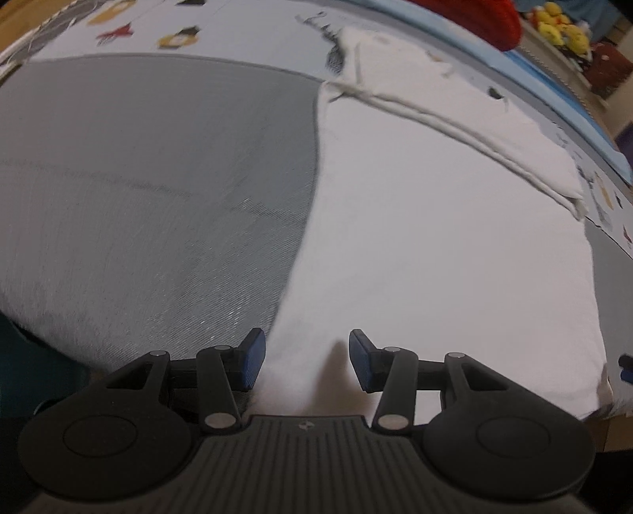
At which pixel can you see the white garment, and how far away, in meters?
(435,245), 0.249 meters

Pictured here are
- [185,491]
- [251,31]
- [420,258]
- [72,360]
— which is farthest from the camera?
[251,31]

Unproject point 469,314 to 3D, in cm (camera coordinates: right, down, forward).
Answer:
(14.2, 4.4, 23.2)

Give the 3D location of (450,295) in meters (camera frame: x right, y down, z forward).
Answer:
(0.122, 0.027, 0.233)

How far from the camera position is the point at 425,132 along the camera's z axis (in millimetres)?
312

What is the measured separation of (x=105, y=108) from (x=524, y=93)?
892 millimetres

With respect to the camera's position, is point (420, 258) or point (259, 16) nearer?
point (420, 258)

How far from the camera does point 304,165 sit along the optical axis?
0.252 metres

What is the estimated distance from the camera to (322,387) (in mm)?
186

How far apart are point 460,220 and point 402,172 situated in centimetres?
7.6

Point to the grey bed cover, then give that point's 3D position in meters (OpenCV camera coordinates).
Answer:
(158, 177), at (-0.126, -0.072, 0.216)

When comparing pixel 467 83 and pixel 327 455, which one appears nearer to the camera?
pixel 327 455

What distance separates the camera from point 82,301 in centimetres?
16.7

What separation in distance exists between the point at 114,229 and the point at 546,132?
31.54 inches

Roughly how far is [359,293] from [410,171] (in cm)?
14.8

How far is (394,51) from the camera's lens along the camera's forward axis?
1.158ft

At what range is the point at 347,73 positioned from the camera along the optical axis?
1.032ft

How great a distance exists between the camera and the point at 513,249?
0.896ft

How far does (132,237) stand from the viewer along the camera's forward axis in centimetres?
19.3
